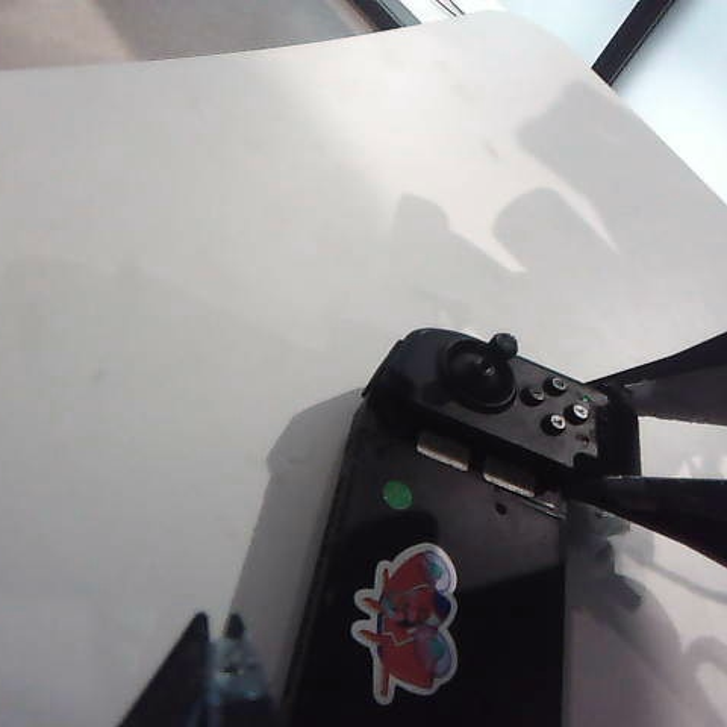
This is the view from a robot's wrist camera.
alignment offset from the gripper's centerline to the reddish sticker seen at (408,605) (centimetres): 5 right, then 9 down
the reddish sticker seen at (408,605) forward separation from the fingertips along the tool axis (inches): 3
